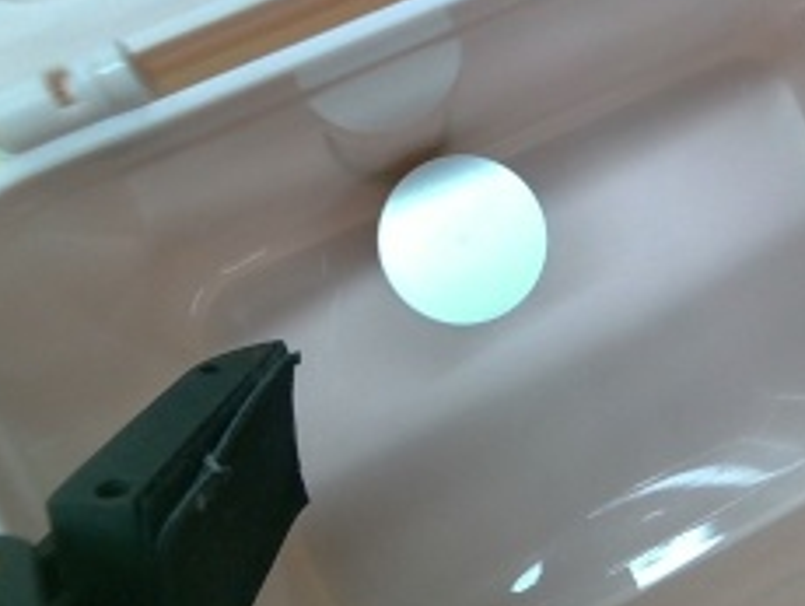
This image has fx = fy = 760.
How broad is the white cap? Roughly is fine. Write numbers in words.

Thirty-nine millimetres

